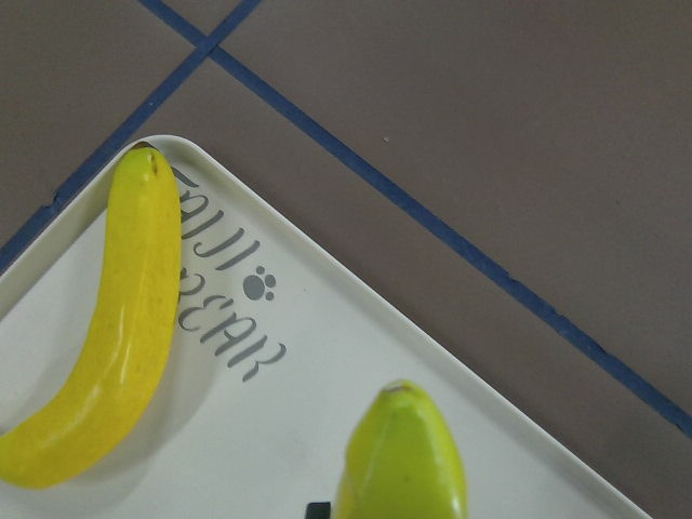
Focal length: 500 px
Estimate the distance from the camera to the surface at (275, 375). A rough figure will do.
approximately 0.28 m
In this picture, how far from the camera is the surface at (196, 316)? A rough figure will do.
approximately 0.29 m
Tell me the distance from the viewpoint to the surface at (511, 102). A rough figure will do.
approximately 0.31 m
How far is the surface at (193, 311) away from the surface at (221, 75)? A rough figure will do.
approximately 0.15 m
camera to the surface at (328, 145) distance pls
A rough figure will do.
approximately 0.31 m
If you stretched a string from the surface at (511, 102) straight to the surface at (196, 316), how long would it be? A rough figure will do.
approximately 0.23 m
